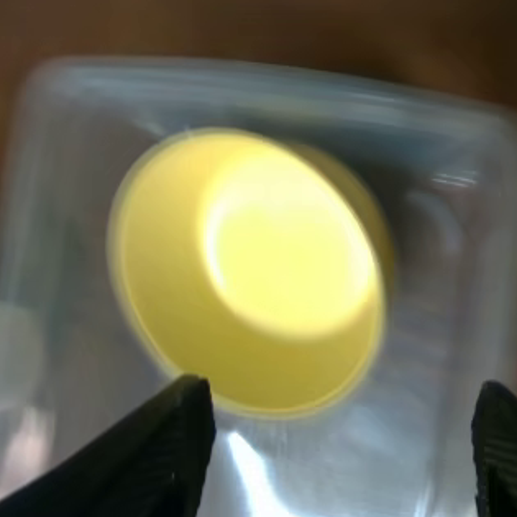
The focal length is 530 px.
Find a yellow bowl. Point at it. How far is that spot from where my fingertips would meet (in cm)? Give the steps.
Where the fingertips would meet: at (335, 423), depth ≈ 9.5 cm
Yellow bowl: at (245, 260), depth ≈ 23.7 cm
Ahead = object depth − fingertip depth = 23.7 − 9.5 = 14.2 cm
Right of the fingertips ≈ -4.0 cm
Down from the fingertips ≈ -2.0 cm
Straight-line distance = √(ahead² + right² + down²) = √(14.2² + (-4.0)² + (-2.0)²) = 14.9 cm
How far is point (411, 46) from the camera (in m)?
0.26
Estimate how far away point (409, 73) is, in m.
0.26
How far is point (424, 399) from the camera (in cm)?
25.8
